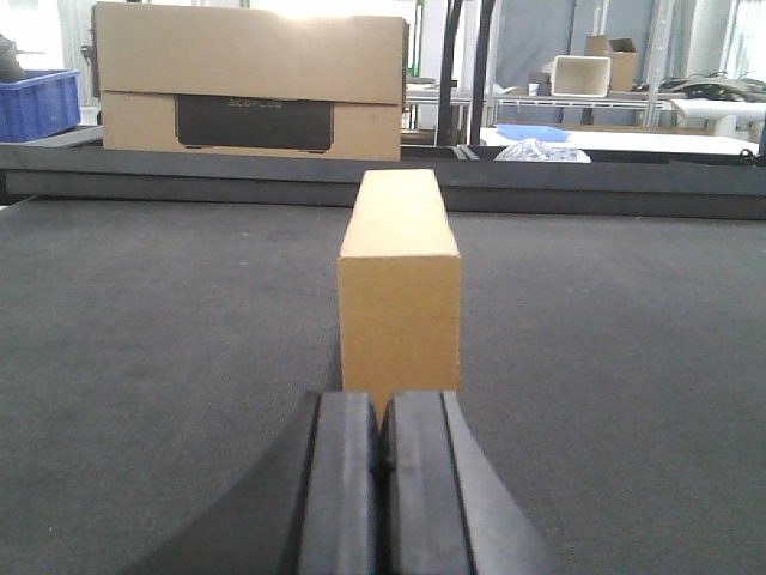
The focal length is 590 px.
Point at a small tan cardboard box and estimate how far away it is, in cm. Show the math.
Position in the image: (400, 256)
Opposite edges: (339, 293), (460, 293)
Apparent size = 460 − 339 = 121 px
Physical size ≈ 5.5 cm
Distance from the camera = focal length × physical size / apparent size = 590 × 5.5 / 121 = 26.8 cm
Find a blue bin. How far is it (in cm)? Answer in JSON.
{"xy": [38, 104], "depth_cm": 168.7}
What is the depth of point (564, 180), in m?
0.960
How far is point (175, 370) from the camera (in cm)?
45.8
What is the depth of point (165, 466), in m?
0.353
